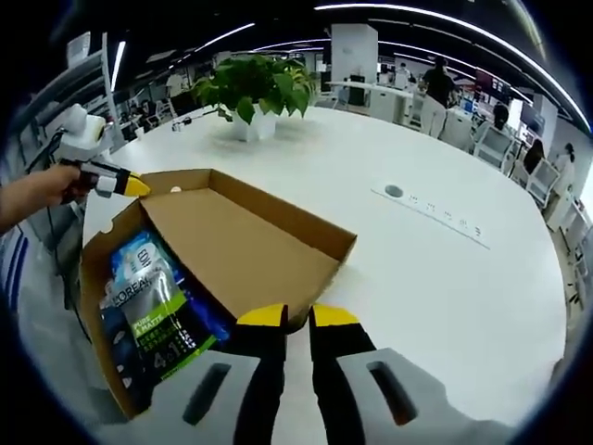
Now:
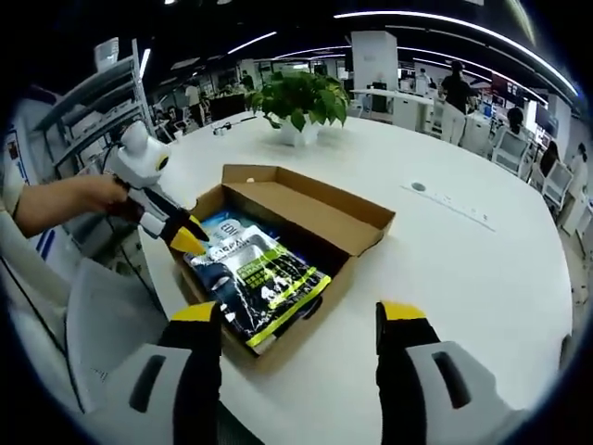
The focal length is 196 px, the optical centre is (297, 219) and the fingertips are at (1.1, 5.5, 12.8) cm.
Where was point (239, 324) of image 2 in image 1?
[136, 392]
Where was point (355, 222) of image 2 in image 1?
[303, 250]
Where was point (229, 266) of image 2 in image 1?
[127, 316]
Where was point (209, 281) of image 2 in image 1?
[111, 332]
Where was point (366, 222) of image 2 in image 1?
[318, 250]
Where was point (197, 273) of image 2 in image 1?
[103, 320]
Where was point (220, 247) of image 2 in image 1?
[125, 287]
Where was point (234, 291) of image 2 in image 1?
[131, 351]
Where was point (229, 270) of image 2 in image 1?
[127, 322]
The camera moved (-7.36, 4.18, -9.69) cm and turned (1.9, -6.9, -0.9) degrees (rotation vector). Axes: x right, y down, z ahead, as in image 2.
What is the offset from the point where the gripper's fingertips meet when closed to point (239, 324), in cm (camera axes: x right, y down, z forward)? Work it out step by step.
Same point in image 1: (136, 392)
Lens distortion: too large to triangulate
Depth by eye ≈ 17.8 cm
Right of the camera ≈ -6.1 cm
Down from the camera ≈ 11.1 cm
Offset = (right, down, depth) - fingertips = (-6.1, 11.1, 17.8) - (1.1, 5.5, 12.8) = (-7.2, 5.6, 5.0) cm
Between the fingers? no
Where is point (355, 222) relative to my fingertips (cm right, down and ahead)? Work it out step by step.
Same point in image 1: (303, 250)
Lens distortion: small
With the camera's turn undone = (303, 250) rotated by (-1.9, 6.9, 0.9) degrees = (326, 257)
Disparity in y = 257 - 222 = 35 px
Pixels from centre = 257 - 219 = 38 px
Depth = (focal length * move down - pixels from centre * move ahead) / disparity = (196 * 4.18 - 38 * (-9.69)) / 35 = (819.28 - (-368.22)) / 35 = 1187.5 / 35 = 33.9 cm
Right of the camera ≈ 10.3 cm
Down from the camera ≈ 0.7 cm
Offset = (right, down, depth) - fingertips = (10.3, 0.7, 33.9) - (1.1, 5.5, 12.8) = (9.2, -4.8, 21.1) cm
Between the fingers? no
